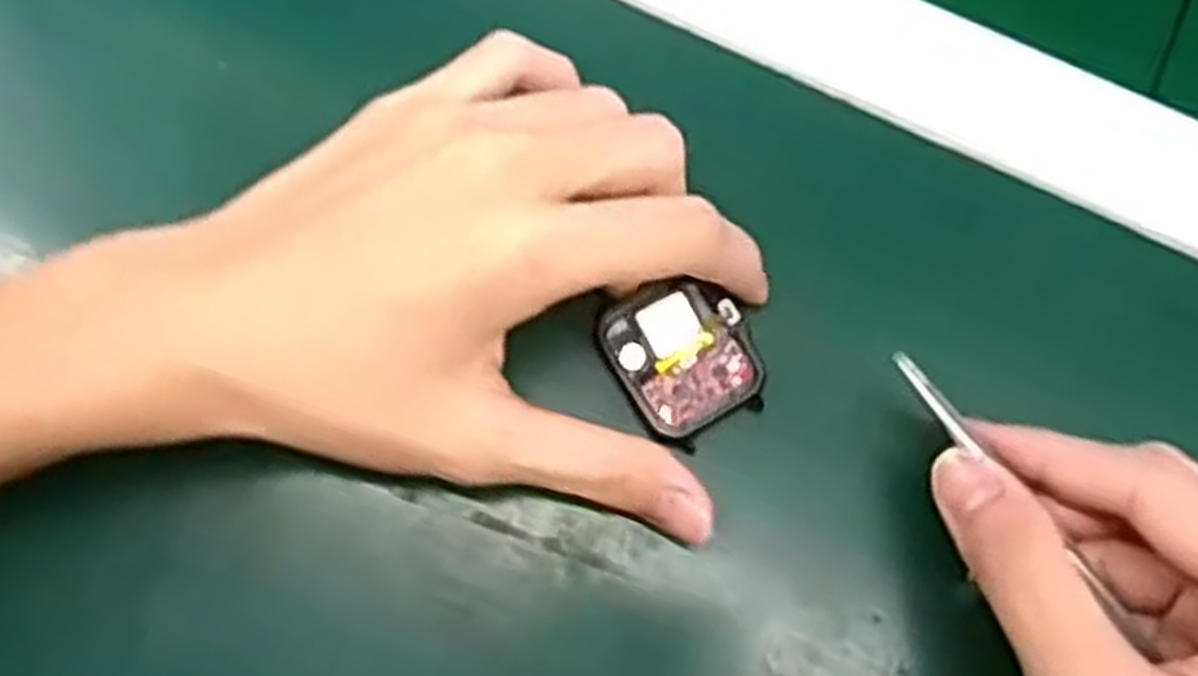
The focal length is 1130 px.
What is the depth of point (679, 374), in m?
0.315
